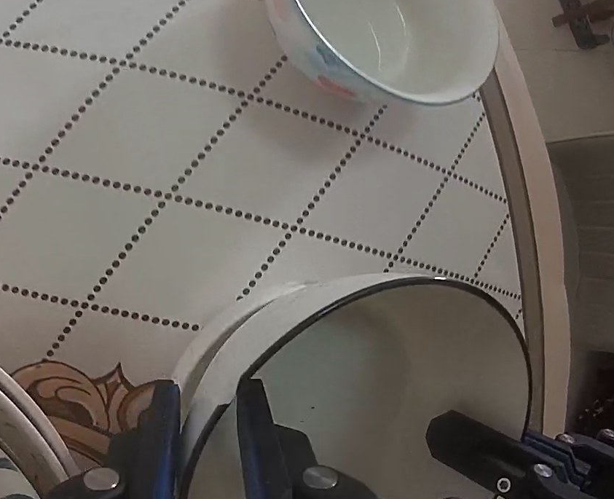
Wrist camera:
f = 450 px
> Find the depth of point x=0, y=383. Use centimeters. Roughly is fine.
roughly 13 centimeters
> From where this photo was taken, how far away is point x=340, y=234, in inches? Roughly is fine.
roughly 9 inches
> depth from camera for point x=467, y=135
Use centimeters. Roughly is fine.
roughly 25 centimeters
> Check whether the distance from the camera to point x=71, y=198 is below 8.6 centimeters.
no
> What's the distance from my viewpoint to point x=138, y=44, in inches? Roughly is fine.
roughly 7 inches
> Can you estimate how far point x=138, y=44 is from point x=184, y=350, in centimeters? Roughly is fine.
roughly 14 centimeters
